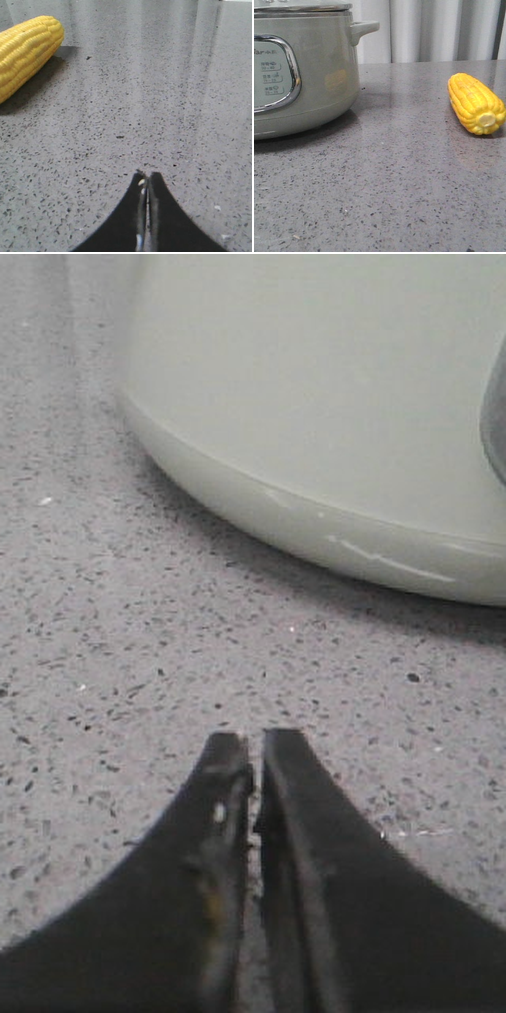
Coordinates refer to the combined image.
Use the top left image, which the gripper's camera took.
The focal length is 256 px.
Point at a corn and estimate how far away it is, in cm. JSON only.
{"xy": [15, 58], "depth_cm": 22.7}
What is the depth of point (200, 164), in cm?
18.3
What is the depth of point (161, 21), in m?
0.450
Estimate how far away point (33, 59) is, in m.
0.249
